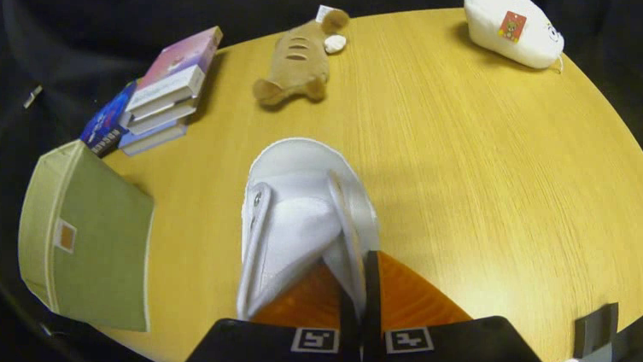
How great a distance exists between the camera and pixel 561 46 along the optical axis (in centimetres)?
27.5

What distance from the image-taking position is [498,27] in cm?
30.7

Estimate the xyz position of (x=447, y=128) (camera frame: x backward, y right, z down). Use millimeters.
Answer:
(-337, 165, -77)

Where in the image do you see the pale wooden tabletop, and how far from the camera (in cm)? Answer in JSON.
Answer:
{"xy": [494, 169], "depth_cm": 28.8}

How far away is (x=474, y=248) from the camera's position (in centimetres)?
25.3

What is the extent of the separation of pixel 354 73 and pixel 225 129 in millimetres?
249

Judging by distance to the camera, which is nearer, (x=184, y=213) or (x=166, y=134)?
(x=184, y=213)

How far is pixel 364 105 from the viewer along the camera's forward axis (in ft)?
1.31

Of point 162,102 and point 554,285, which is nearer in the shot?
point 554,285

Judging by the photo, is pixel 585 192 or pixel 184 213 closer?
pixel 585 192

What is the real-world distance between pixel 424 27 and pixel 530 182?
1.428 feet

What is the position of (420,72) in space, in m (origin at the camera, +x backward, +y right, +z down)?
(-0.404, 0.159, -0.201)

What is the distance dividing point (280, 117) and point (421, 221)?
0.28 meters

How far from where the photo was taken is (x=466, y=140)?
31.9 cm

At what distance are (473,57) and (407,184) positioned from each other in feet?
1.02

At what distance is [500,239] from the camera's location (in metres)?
0.25

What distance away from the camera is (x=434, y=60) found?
1.352 feet

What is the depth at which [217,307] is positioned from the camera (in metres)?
0.30
